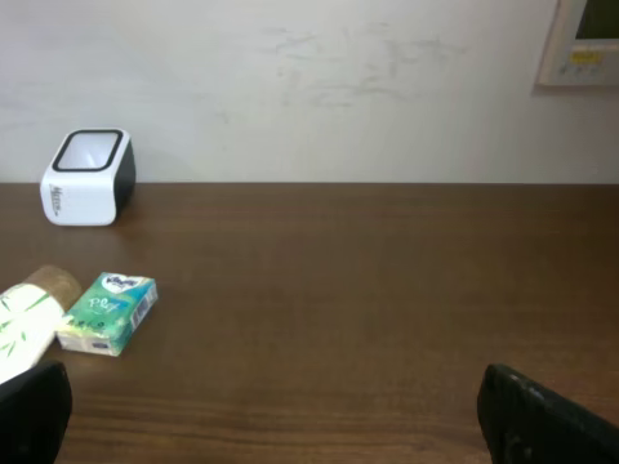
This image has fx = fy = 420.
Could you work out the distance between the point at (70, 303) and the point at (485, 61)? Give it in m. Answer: 0.556 metres
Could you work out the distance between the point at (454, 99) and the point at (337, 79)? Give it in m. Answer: 0.161 metres
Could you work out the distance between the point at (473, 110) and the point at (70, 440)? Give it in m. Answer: 0.585 metres
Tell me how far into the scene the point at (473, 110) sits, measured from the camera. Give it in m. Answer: 0.588 metres
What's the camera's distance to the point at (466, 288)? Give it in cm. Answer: 41.6 centimetres
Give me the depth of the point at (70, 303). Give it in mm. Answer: 326 millimetres
